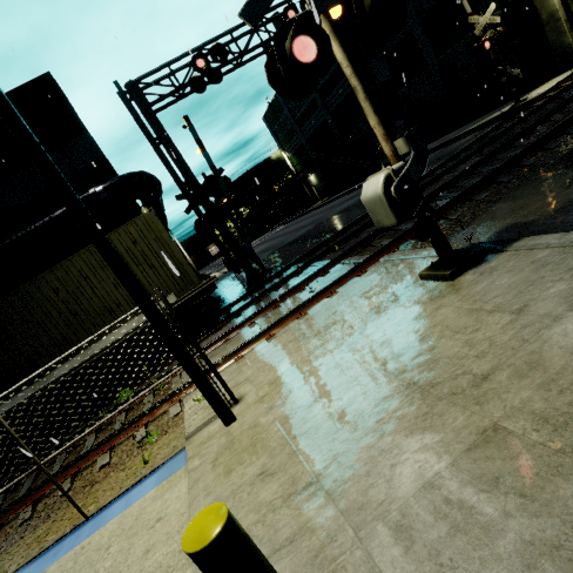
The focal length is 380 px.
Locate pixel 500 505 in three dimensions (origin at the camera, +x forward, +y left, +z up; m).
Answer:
(2.13, -1.22, -1.25)

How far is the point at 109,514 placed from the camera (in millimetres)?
4802

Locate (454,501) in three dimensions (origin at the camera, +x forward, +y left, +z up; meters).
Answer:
(2.29, -1.03, -1.33)

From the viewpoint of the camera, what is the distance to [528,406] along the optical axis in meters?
2.65

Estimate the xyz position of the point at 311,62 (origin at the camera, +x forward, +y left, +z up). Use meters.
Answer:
(4.68, -0.29, 2.68)

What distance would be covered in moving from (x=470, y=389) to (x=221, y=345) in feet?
23.4

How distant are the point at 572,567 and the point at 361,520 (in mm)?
1189

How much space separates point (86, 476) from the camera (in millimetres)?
6555

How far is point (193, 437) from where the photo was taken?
210 inches

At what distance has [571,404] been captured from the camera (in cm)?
249

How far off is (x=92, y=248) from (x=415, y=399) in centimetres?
1008

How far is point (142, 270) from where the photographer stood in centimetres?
1099

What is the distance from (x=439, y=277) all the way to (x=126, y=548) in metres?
5.16

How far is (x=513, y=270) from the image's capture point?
457 centimetres

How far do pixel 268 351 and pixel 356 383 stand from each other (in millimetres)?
2976

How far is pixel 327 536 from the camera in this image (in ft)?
8.40

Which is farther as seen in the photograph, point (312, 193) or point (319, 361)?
point (312, 193)

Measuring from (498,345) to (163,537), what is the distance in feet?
12.5

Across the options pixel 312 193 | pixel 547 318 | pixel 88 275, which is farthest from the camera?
pixel 312 193

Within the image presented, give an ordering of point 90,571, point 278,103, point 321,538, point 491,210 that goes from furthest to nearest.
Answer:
point 278,103
point 491,210
point 90,571
point 321,538

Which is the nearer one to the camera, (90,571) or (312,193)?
(90,571)

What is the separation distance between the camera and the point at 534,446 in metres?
2.35

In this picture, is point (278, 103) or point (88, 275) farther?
point (278, 103)
